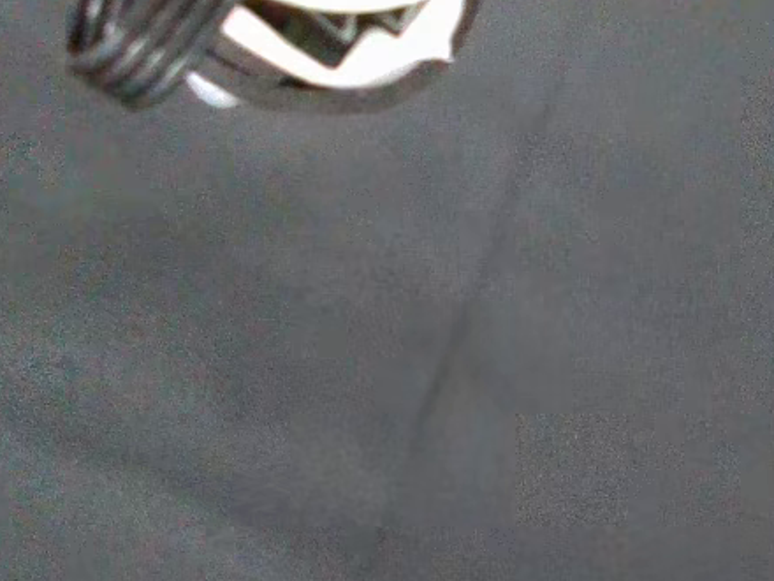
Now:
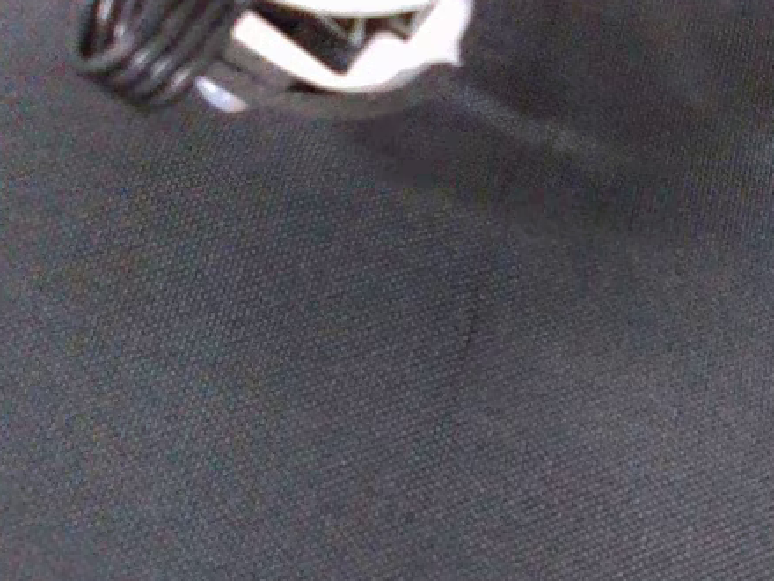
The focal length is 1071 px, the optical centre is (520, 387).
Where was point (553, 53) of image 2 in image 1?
[417, 447]
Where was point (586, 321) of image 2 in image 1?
out of view
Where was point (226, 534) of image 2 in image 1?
out of view
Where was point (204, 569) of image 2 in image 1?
out of view
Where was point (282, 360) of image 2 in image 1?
out of view
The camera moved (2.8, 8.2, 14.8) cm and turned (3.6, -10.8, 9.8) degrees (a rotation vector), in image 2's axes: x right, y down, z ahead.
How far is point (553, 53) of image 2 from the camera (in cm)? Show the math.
Same point in image 1: (417, 447)
Lens distortion: small
Without the rotation = (417, 447) rotated by (-3.6, 10.8, -9.8) degrees = (636, 514)
Shift in y = 514 − 53 = 461 px
Pixels from centre = 514 − 387 = 127 px
Depth = (focal length × move down − pixels from centre × move ahead) / shift = (1071 × 8.2 − 127 × 14.8) / 461 = (8782.2 − 1879.6) / 461 = 6902.6 / 461 = 15.0 cm
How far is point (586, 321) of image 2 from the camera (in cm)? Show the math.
Same point in image 1: out of view, so can't triangulate
Estimated depth ≈ 13.5 cm
